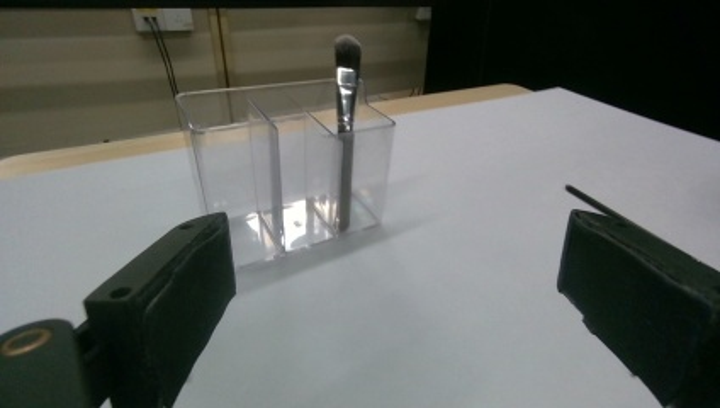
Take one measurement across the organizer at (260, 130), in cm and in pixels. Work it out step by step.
Real span ≈ 12.5 cm
Opposite edges: (199, 183), (393, 134)
Apparent span = √((393 - 199)² + (183 - 134)²) = 200 px
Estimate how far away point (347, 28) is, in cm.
157.4
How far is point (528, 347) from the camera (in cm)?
21.1
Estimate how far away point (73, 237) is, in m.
0.259
